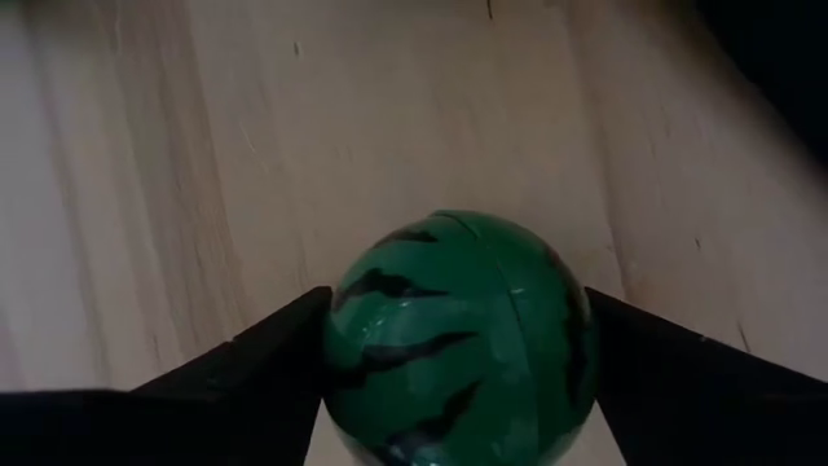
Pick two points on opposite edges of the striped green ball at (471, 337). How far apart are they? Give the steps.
True size: about 5.5 cm
Opposite edges: (322, 337), (598, 337)
Size in pixels = 598 - 322 = 276 px
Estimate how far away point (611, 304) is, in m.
0.090
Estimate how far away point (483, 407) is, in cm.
7.0
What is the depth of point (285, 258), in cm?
13.1
